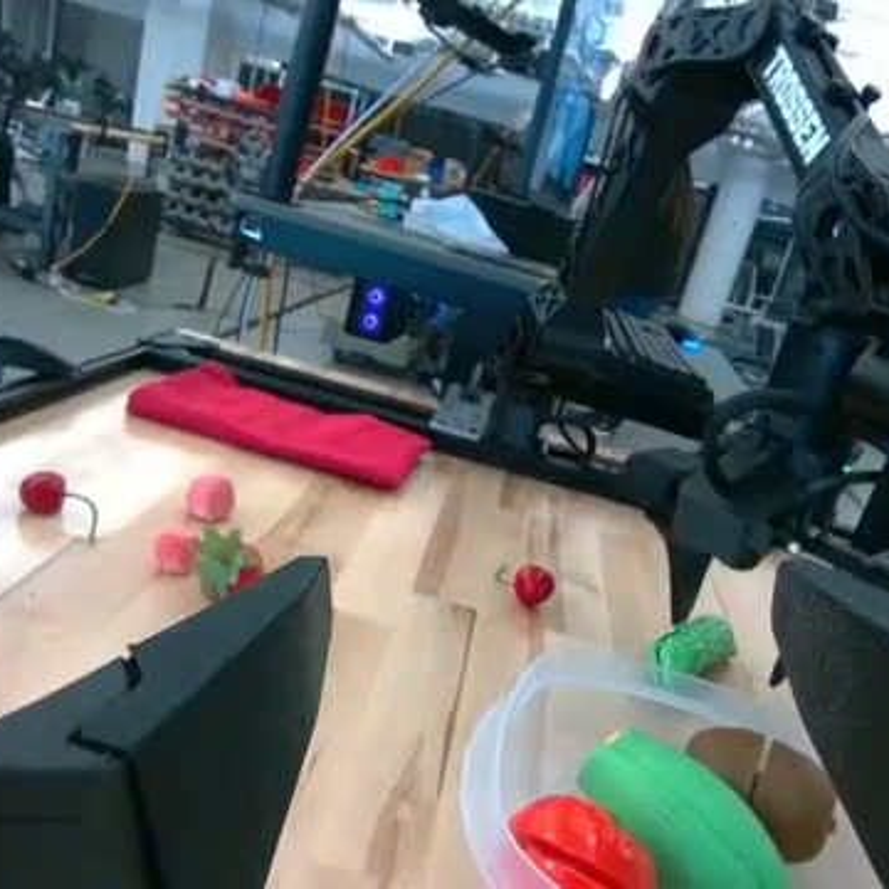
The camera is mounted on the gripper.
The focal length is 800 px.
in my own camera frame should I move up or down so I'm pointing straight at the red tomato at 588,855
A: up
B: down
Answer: B: down
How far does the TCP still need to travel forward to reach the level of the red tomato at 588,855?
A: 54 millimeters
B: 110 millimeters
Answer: B: 110 millimeters
